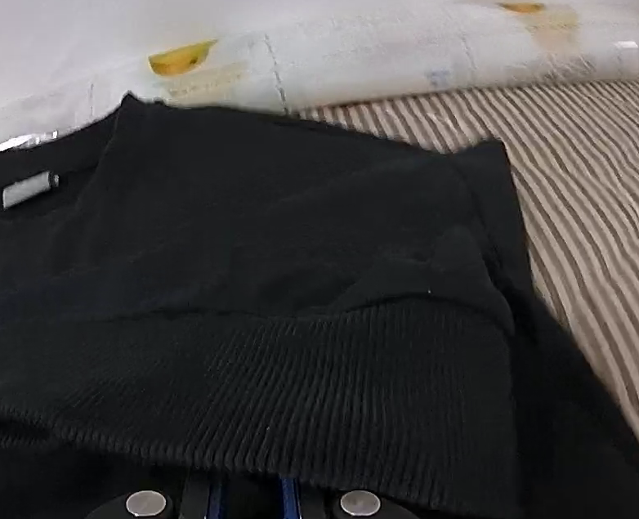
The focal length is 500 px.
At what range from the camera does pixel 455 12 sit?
0.319 meters

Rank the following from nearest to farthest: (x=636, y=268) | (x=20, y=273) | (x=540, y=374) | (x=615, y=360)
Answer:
(x=540, y=374)
(x=615, y=360)
(x=636, y=268)
(x=20, y=273)

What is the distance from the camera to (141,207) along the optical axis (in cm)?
25.6

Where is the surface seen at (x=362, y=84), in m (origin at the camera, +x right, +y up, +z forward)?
(0.029, 0.111, 0.310)

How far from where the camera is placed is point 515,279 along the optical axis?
0.179 meters

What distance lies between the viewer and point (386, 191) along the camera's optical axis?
0.217 meters

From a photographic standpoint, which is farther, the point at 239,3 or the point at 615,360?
the point at 239,3

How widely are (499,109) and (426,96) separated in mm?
49

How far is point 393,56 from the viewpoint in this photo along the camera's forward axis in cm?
30.7

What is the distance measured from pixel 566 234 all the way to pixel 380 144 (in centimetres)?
10.7

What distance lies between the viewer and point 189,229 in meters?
0.232

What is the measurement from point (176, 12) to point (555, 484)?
1.170 feet

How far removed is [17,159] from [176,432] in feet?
0.902

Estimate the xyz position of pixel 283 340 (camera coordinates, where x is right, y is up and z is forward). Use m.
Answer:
(-0.009, -0.020, 0.126)

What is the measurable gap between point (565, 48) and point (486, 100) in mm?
76

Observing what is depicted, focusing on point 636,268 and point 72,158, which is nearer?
point 636,268

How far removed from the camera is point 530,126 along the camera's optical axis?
287 mm

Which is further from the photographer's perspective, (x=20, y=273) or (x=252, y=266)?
(x=20, y=273)

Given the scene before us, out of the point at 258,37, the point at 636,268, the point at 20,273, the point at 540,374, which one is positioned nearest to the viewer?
the point at 540,374

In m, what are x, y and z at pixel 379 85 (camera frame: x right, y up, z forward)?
(0.040, 0.111, 0.311)

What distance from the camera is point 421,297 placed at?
0.149m

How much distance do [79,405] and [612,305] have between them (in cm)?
20.2

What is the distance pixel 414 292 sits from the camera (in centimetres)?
15.0
